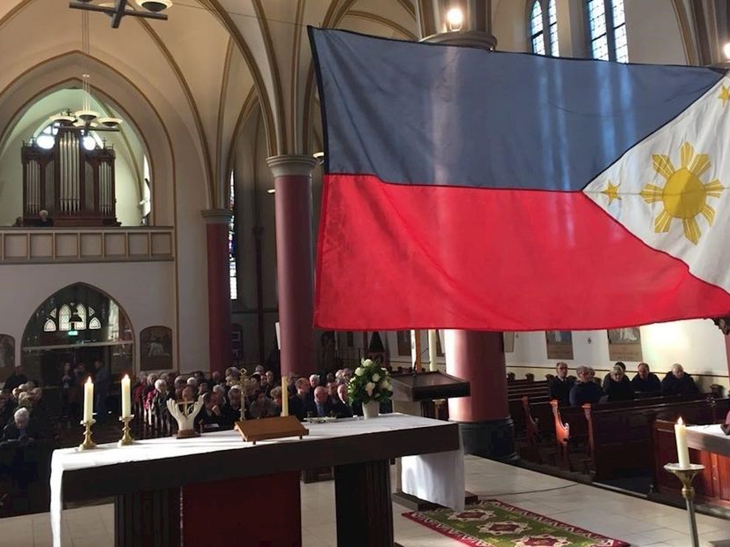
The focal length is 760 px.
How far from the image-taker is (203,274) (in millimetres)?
20852

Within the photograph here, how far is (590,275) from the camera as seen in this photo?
3.87 m

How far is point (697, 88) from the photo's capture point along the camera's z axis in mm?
4210

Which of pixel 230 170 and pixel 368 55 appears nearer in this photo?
pixel 368 55

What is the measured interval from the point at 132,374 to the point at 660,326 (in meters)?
13.6

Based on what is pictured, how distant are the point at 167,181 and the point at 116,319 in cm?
400

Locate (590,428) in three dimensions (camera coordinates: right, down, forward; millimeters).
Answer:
(2693, 1846, 8983)

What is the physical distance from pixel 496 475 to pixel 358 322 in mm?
6021

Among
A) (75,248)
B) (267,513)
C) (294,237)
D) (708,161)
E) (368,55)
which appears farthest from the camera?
(75,248)

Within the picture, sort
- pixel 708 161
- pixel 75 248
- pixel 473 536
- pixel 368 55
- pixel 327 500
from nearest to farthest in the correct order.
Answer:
pixel 368 55, pixel 708 161, pixel 473 536, pixel 327 500, pixel 75 248

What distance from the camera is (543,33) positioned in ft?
53.0

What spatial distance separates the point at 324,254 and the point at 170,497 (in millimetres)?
2074

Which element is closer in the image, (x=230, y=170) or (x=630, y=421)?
(x=630, y=421)

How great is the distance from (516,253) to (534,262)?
10 centimetres

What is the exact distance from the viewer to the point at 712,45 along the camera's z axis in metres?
11.5

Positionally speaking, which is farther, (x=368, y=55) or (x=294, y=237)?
(x=294, y=237)

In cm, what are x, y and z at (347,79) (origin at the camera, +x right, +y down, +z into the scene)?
(-8, -86, 341)

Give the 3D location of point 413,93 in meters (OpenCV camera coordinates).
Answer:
(0.23, -0.86, 3.61)

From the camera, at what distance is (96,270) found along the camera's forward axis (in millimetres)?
20154

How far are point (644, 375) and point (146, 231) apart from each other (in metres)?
13.7

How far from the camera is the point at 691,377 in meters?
12.8

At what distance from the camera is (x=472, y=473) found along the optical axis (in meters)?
8.83

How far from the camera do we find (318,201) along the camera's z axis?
27.4 m
